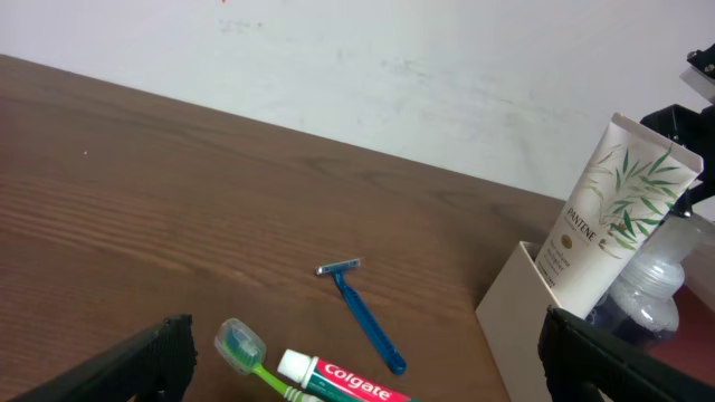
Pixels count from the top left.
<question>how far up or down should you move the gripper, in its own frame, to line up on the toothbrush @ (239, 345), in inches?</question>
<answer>Down 4.9 inches</answer>
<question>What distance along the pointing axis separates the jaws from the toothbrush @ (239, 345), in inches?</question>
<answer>4.2 inches</answer>
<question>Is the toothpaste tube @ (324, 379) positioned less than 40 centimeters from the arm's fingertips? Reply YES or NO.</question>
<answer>YES</answer>
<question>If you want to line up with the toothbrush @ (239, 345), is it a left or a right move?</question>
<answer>Left</answer>
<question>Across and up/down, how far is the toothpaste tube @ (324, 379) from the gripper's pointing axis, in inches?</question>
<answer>Left 0.9 inches and down 5.6 inches</answer>
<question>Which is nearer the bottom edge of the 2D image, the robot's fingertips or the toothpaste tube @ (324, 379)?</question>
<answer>The toothpaste tube @ (324, 379)</answer>
